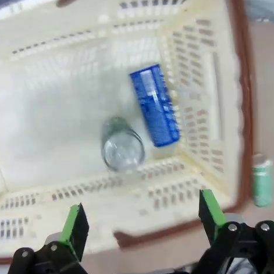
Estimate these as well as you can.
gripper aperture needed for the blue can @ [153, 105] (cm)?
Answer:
4.9 centimetres
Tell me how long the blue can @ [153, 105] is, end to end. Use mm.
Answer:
128 millimetres
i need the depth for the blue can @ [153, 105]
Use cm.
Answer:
31.5 centimetres
